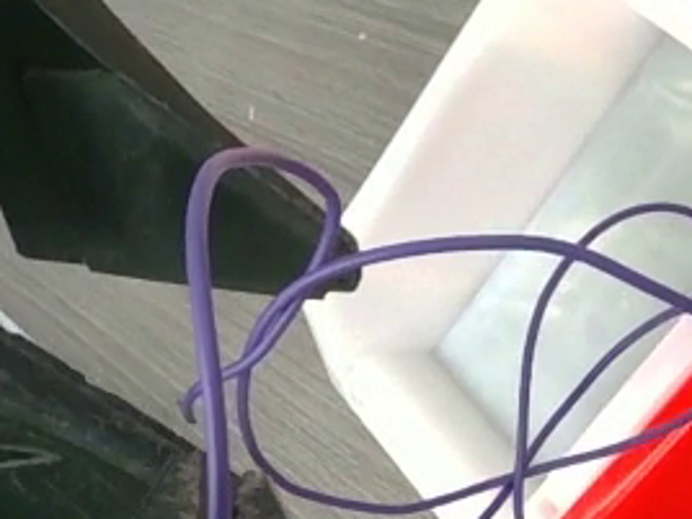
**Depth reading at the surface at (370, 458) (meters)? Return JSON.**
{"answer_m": 0.446}

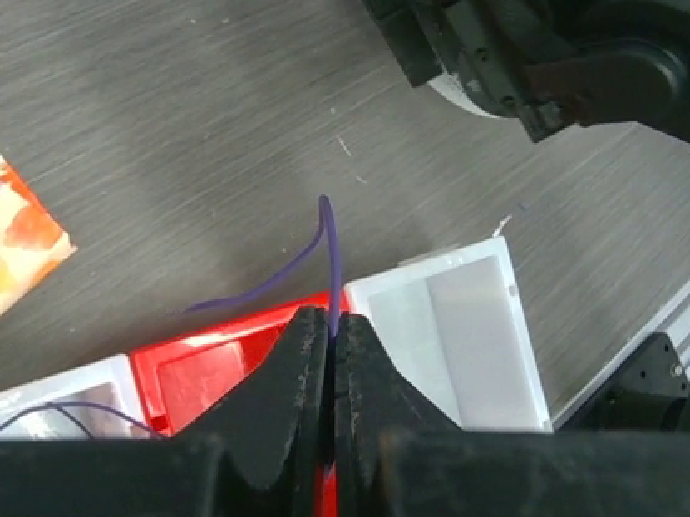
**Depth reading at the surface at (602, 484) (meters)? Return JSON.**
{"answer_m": 0.033}

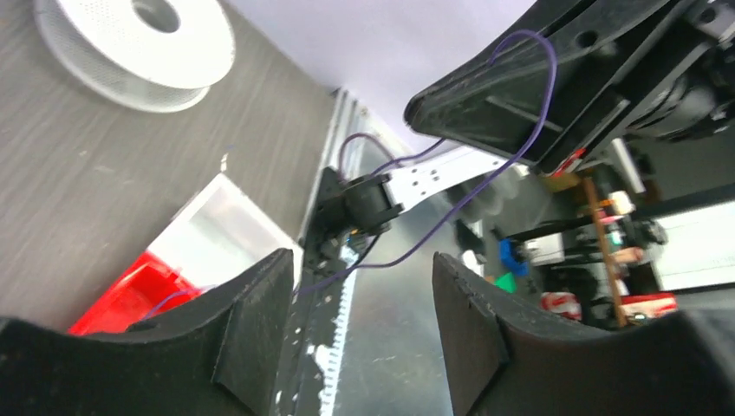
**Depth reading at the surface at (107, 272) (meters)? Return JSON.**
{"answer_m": 0.384}

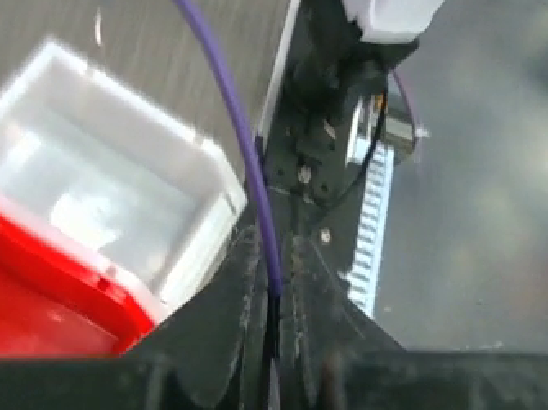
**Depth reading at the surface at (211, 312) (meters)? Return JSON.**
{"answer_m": 0.095}

